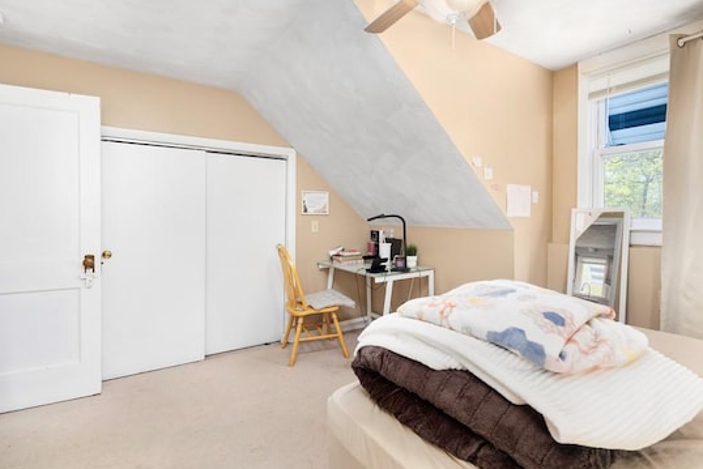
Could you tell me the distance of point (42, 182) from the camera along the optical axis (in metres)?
2.43

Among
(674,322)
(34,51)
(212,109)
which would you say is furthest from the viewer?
(212,109)

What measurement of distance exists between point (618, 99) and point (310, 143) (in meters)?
2.48

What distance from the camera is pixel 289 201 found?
3.53m

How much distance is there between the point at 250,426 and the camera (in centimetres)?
213

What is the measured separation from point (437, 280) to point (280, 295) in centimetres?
148

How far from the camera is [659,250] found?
235cm

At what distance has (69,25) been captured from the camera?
2.26m

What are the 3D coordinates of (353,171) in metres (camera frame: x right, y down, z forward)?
(0.03, -0.57, 3.30)

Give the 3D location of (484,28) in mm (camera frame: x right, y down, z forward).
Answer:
(673, -1045, 1788)

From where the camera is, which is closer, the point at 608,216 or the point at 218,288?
the point at 608,216

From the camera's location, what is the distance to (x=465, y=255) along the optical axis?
3020 mm

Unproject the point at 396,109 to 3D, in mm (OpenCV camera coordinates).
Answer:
(310, -850, 2441)

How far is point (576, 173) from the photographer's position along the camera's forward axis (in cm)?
281

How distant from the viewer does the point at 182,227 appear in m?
3.07

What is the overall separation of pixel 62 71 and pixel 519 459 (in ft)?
11.3

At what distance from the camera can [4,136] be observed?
2343mm

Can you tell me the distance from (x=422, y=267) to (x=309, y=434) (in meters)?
1.76

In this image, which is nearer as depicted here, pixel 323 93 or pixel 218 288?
pixel 323 93

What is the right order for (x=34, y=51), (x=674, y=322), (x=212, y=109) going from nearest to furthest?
(x=674, y=322) < (x=34, y=51) < (x=212, y=109)

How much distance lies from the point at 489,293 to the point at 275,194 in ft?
9.11

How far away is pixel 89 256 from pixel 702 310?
379 centimetres
